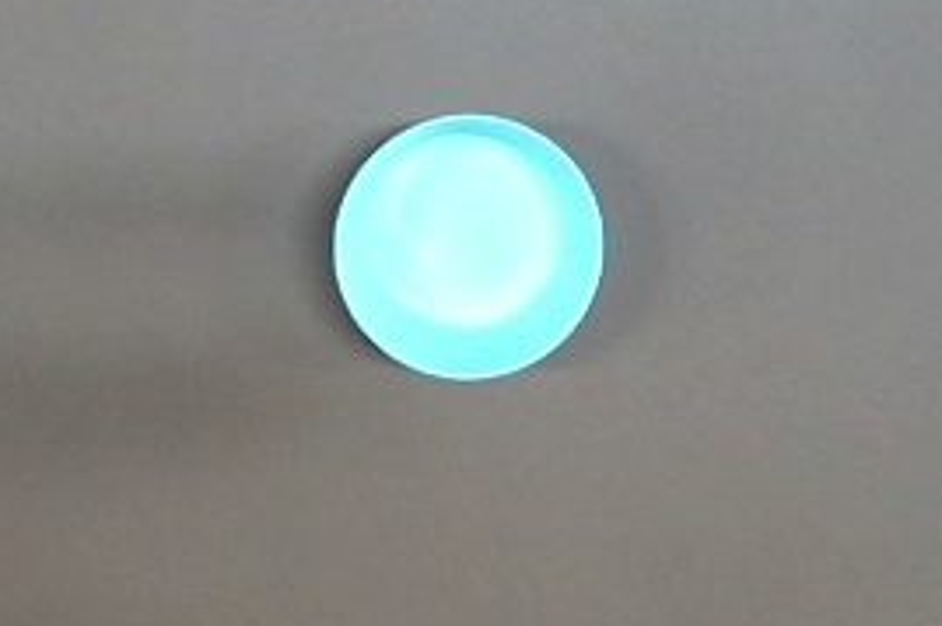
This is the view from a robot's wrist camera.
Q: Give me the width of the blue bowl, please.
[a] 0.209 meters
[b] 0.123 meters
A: [b] 0.123 meters
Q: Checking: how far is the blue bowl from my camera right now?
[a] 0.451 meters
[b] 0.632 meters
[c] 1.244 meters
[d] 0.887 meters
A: [b] 0.632 meters
